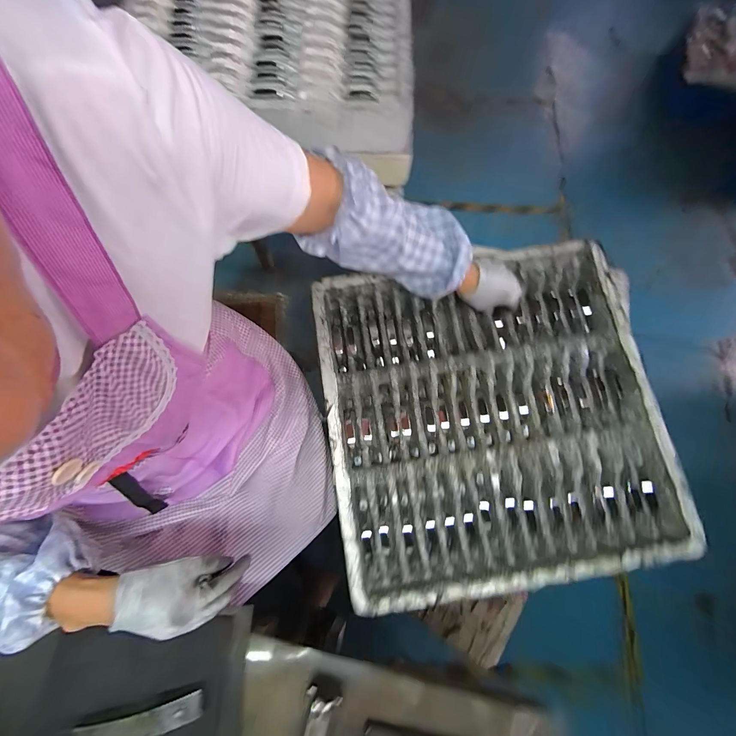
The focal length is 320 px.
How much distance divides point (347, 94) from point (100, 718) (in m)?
0.987

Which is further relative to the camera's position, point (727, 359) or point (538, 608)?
point (727, 359)

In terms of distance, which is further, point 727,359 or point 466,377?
point 727,359

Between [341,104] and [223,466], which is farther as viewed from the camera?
[341,104]

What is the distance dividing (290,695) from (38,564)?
0.350 m

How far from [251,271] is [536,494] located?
1.228m

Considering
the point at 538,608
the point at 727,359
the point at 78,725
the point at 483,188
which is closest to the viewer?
the point at 78,725

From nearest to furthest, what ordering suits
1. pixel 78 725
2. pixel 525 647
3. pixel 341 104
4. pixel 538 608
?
pixel 78 725 < pixel 341 104 < pixel 525 647 < pixel 538 608

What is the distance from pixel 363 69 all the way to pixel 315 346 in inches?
34.28

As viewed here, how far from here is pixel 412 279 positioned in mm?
528

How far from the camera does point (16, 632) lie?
0.284m

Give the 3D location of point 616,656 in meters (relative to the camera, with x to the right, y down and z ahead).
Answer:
(0.755, 0.876, 0.971)

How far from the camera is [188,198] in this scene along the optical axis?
20.2 centimetres

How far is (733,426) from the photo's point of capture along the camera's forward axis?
1280mm

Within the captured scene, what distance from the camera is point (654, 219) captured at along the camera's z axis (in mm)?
1759

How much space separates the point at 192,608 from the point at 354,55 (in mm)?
938

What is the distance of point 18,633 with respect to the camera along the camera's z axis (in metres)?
0.286

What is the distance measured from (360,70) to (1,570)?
2.948 feet

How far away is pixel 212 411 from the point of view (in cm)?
43.2

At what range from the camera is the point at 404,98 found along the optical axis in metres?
0.597

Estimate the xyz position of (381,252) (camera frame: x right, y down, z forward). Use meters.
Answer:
(0.018, -0.160, 0.445)

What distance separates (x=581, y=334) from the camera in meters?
0.589

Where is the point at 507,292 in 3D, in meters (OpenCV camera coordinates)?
(0.228, -0.124, 0.522)
